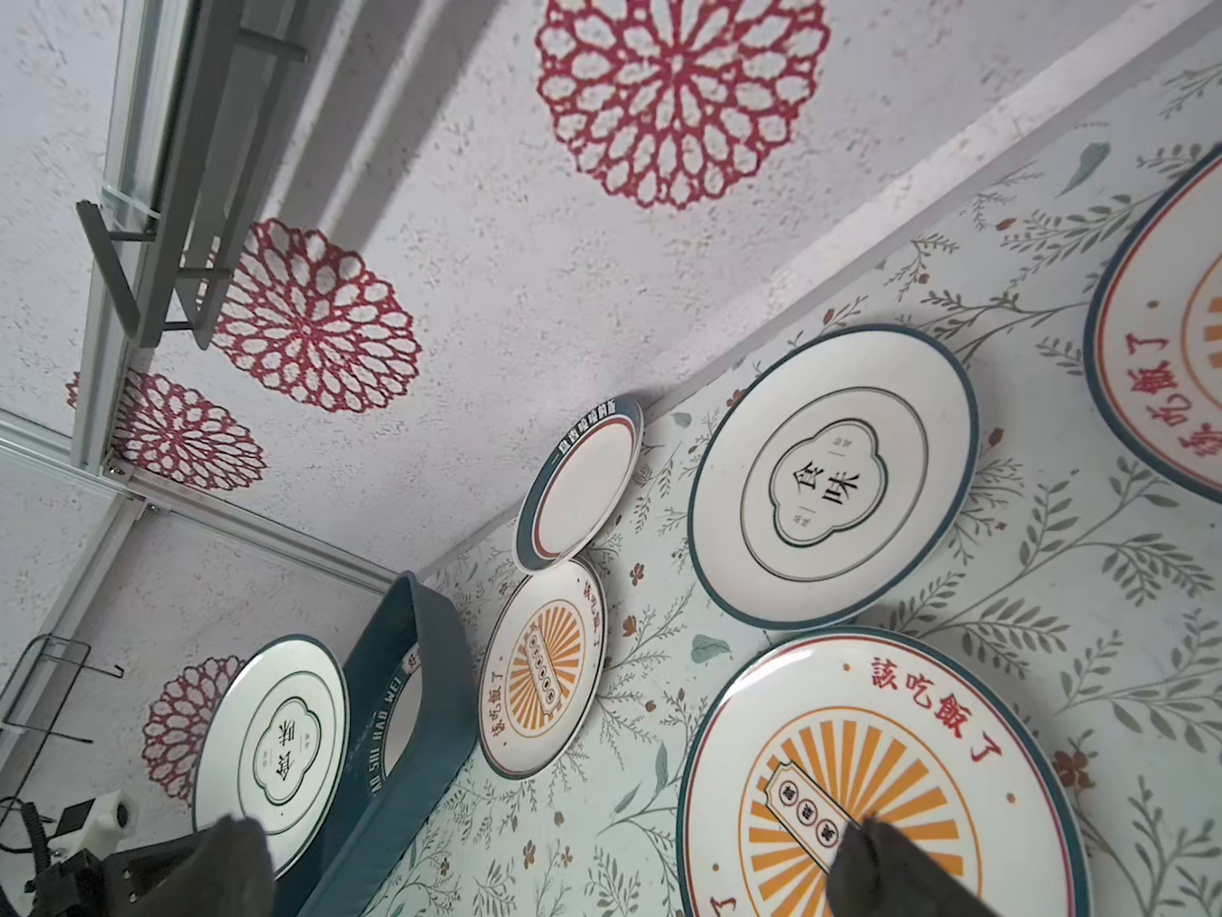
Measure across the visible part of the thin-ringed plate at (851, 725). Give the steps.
Actual span ~ 17.9 cm
Edge pixels: (684, 907), (1048, 766)
Span in pixels = sqrt((1048 - 684)**2 + (907 - 766)**2) = 390 px
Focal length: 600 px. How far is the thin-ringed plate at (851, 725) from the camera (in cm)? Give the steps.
Distance = focal length * actual span / span in pixels = 600 * 17.9 / 390 = 27.5 cm
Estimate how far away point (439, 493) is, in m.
0.749
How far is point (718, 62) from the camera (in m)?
0.358
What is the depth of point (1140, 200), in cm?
27.9
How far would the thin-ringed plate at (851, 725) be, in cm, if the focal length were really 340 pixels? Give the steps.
Distance = focal length * actual span / span in pixels = 340 * 17.9 / 390 = 15.6 cm
